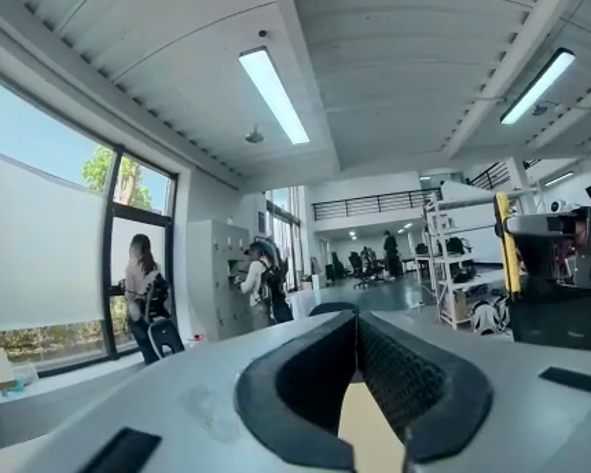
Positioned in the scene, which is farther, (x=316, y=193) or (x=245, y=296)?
(x=316, y=193)

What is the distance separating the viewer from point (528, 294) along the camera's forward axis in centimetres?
61.0

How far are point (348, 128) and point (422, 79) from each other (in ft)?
3.640

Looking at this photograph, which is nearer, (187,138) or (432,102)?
(432,102)

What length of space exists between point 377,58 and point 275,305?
2743mm

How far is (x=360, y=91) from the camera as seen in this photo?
1766mm

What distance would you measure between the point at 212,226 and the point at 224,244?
12.23 inches

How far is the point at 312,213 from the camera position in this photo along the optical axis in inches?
205.22

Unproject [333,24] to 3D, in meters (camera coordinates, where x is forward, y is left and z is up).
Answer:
(1.081, -0.173, 1.533)

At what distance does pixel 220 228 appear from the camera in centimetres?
274.8

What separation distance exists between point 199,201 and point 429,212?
11.304ft

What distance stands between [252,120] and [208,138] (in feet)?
2.337

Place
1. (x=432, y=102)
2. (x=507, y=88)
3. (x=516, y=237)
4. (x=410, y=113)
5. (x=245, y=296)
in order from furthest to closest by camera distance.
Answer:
(x=245, y=296) → (x=410, y=113) → (x=432, y=102) → (x=507, y=88) → (x=516, y=237)

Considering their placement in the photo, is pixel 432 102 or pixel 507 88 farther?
pixel 432 102

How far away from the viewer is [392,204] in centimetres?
451.9

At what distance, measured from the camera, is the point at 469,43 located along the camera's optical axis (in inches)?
36.71

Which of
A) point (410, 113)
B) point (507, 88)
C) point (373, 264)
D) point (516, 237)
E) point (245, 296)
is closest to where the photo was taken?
point (516, 237)

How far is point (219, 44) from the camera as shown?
128.5 centimetres

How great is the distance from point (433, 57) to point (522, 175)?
3.041 m

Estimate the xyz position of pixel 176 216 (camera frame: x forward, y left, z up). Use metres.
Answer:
(2.816, 1.619, 0.239)

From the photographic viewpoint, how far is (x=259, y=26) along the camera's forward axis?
3.741 feet

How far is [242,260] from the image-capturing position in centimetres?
312.9

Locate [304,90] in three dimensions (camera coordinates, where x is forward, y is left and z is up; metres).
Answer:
(1.797, -0.023, 1.423)
